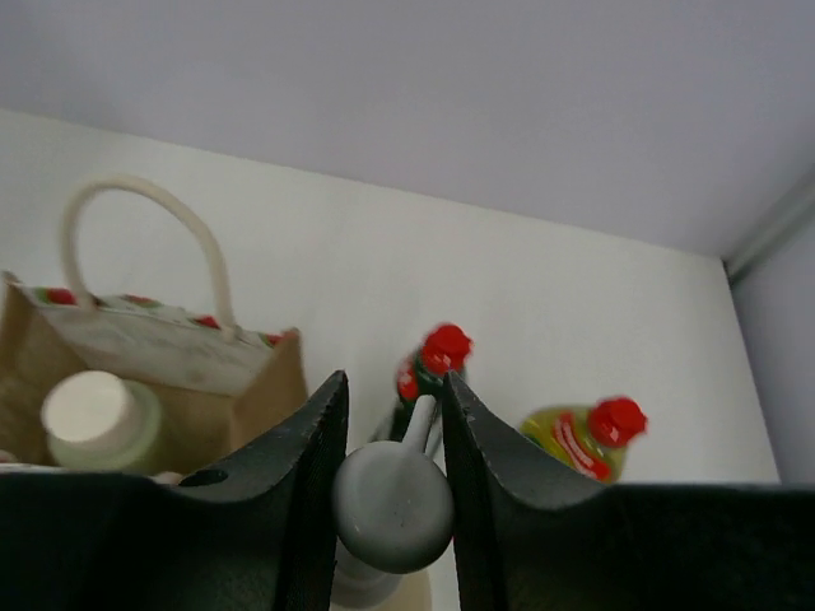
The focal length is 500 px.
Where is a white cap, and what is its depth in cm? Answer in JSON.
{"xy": [92, 413], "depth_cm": 31.1}
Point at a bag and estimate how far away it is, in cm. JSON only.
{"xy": [224, 381], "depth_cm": 45.6}
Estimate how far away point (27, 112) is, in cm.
67.6
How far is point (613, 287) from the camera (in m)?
0.642
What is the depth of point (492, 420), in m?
0.102
